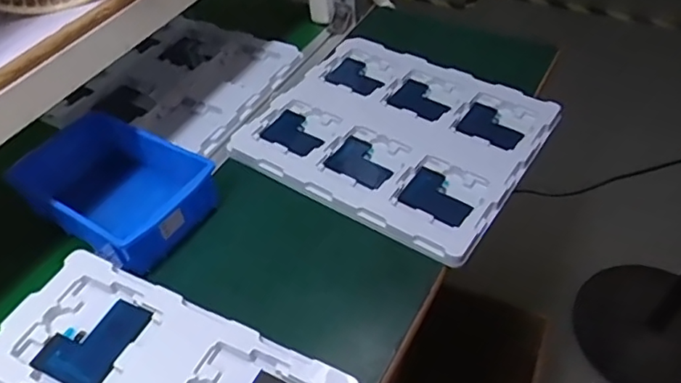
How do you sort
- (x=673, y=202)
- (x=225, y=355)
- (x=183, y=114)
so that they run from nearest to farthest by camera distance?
(x=225, y=355), (x=183, y=114), (x=673, y=202)

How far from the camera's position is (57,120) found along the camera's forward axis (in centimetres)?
76.9

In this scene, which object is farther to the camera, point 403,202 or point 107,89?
point 107,89

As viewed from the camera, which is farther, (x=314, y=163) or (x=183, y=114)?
(x=183, y=114)

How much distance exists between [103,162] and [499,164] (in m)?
0.463

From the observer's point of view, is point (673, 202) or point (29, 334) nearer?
point (29, 334)

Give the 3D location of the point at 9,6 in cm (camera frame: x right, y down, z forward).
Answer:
(-29.2, -16.3, 51.1)

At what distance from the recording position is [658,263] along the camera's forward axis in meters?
1.239

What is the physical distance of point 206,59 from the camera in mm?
836

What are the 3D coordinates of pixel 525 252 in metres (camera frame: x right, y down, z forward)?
(0.412, 0.136, 1.290)

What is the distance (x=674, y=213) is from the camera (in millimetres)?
1073

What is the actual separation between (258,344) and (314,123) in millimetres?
354

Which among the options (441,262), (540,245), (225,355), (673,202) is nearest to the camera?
(225,355)

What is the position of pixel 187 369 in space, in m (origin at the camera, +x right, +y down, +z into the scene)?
(-0.115, 0.134, 0.435)

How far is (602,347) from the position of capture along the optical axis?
1.174 metres

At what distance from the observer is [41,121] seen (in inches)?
29.95

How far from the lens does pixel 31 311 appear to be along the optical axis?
1.538 feet

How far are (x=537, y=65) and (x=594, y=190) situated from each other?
30.4 centimetres

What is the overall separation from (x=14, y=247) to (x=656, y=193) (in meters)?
1.012

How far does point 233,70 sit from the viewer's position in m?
0.821

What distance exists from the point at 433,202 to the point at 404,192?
0.109ft

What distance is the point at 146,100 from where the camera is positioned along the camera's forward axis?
786 millimetres

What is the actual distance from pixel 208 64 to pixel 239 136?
0.602ft
